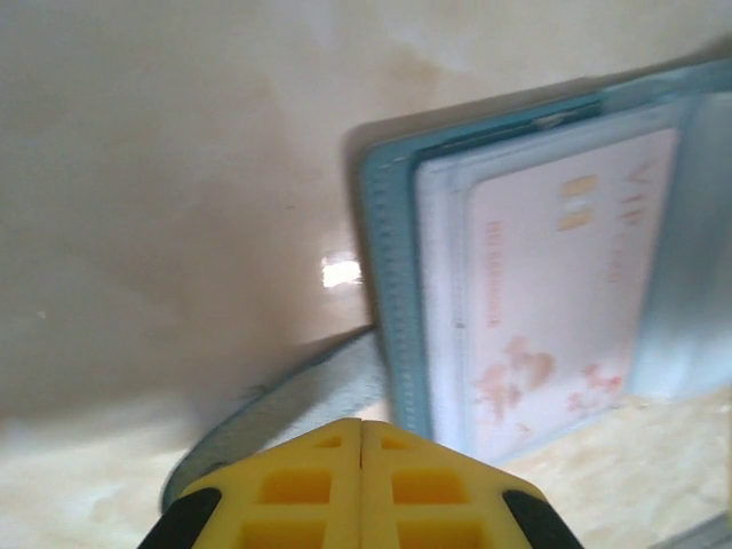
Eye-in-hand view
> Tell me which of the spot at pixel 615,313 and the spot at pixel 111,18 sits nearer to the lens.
The spot at pixel 111,18.
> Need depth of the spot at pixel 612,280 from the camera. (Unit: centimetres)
11.3 cm.
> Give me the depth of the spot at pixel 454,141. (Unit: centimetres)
8.9 cm.
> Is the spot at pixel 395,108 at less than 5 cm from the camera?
No.
